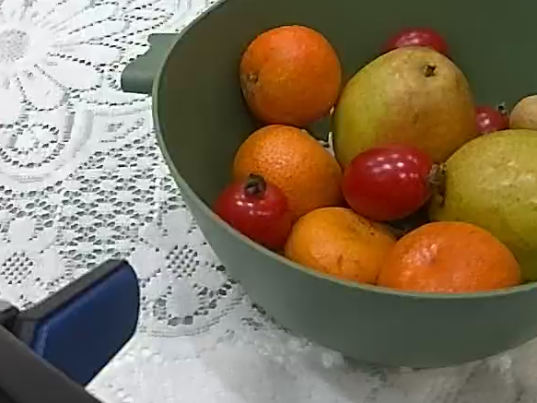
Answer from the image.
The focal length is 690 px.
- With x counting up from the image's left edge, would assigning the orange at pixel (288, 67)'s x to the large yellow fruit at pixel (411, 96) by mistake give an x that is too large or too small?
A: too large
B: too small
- B
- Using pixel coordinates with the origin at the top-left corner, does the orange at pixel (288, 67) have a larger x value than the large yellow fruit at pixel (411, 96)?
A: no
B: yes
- A
